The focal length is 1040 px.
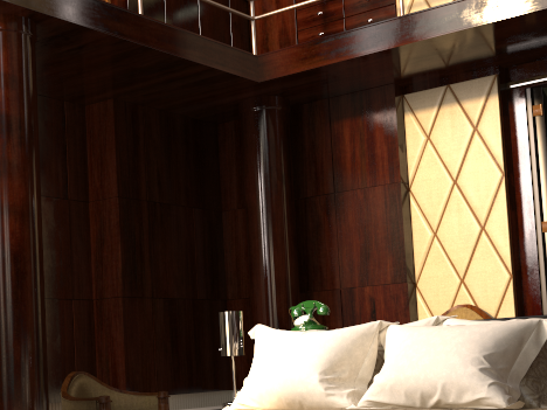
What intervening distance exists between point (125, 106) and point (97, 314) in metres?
1.30

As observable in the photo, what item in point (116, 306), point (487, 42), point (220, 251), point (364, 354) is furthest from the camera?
point (220, 251)

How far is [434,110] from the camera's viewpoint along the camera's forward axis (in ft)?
21.0

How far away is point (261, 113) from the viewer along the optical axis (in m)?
6.55

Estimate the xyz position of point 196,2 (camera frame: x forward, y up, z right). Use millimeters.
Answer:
(6861, 1315, -505)

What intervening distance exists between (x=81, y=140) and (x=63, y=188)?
356mm

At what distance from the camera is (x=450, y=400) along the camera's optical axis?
2.96m

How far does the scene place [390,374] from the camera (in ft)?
10.1

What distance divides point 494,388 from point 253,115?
389 cm

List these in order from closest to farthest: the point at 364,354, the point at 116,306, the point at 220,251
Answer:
the point at 364,354
the point at 116,306
the point at 220,251

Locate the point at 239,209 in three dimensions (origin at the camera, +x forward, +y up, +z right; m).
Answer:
(7.03, -0.03, -0.24)

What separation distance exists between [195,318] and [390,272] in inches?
51.3

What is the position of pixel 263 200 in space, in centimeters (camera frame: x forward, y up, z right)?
(647, 3, -6)

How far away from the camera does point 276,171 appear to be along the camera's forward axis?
650cm

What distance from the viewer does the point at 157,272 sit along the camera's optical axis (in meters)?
6.45

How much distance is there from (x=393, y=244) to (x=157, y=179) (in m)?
1.53

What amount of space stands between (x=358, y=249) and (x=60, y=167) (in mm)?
1897

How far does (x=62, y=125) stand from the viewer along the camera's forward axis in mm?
6270

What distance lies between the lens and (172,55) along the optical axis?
557cm

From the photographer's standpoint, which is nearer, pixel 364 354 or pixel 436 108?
pixel 364 354

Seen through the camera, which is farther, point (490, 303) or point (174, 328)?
point (174, 328)

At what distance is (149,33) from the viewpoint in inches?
214

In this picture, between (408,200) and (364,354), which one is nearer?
(364,354)
